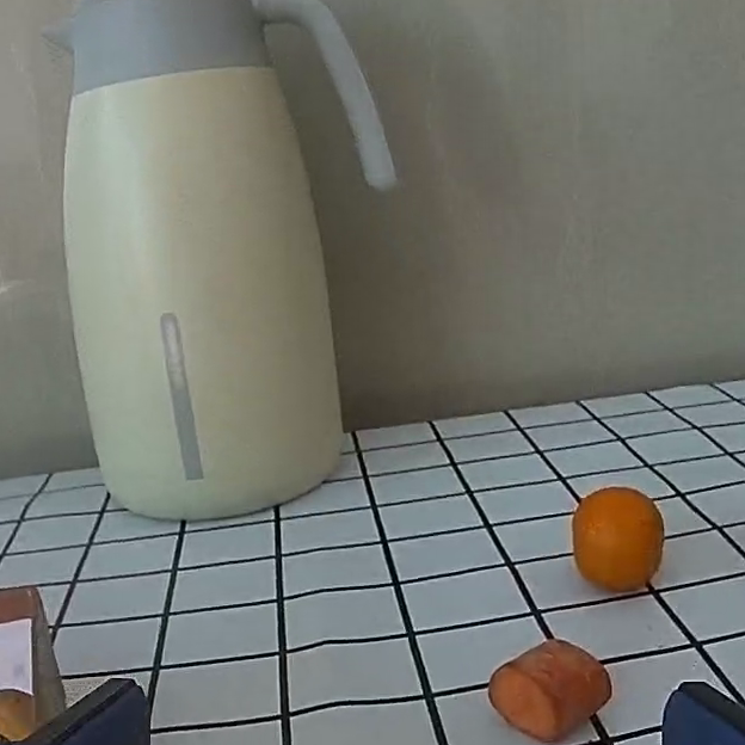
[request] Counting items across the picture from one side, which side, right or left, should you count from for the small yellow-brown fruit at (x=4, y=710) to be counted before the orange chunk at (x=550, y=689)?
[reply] Left
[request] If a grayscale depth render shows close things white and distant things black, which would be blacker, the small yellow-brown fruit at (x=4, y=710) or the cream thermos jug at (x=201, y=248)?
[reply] The cream thermos jug
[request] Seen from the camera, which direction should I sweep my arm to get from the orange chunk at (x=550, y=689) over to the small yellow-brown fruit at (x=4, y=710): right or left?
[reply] Left
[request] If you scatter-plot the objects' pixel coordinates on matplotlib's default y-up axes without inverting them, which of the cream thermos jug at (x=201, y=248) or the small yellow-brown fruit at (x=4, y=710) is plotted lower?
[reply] The cream thermos jug
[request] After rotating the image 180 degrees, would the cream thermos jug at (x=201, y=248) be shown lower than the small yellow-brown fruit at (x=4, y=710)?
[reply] Yes
